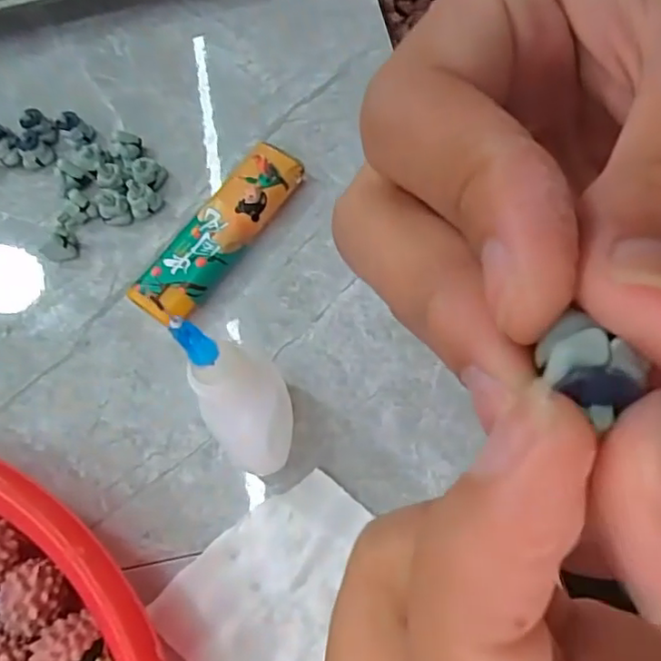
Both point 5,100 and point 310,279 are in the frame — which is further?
point 5,100

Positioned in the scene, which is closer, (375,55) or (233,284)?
(233,284)

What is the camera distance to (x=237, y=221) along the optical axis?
216mm

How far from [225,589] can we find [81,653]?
0.04 metres

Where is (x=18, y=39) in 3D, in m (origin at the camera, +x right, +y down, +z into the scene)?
(-0.141, -0.131, 0.271)

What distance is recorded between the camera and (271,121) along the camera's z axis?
0.800 feet

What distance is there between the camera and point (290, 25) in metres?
0.26

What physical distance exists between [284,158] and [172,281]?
6.3cm

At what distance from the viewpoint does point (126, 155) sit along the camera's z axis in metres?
0.24

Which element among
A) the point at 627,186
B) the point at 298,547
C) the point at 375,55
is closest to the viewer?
the point at 627,186

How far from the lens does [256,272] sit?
218mm

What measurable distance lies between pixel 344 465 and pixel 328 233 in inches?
3.38

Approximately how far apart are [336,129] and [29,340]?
0.14m

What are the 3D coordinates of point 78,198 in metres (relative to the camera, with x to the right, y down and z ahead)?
(-0.095, -0.050, 0.226)

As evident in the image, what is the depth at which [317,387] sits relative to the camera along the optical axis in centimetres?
20.0

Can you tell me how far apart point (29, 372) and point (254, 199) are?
101 mm

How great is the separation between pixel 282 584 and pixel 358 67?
0.20 meters

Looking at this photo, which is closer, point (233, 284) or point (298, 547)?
point (298, 547)

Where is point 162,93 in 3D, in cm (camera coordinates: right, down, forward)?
(-7.1, -10.1, 25.4)

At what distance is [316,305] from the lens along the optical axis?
8.33 inches

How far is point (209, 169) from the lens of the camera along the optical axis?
0.24 metres

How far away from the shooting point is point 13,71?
26.5cm

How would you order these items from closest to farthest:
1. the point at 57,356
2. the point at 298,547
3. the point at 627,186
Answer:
the point at 627,186
the point at 298,547
the point at 57,356
